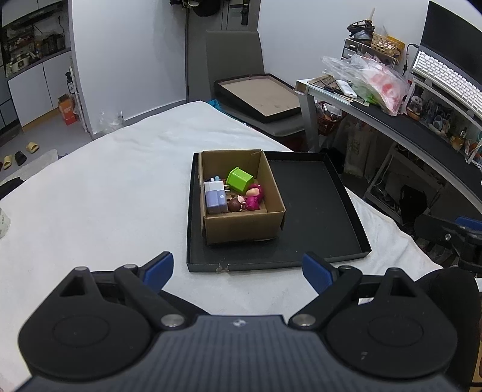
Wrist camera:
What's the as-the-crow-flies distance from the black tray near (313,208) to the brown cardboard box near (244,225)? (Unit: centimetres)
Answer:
21.6
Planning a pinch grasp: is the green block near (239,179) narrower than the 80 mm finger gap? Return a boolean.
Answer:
True
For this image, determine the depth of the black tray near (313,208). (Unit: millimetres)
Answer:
521
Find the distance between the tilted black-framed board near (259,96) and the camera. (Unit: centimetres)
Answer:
94.0
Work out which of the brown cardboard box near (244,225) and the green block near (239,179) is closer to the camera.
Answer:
brown cardboard box
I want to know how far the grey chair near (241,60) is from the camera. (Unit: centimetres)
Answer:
97.3
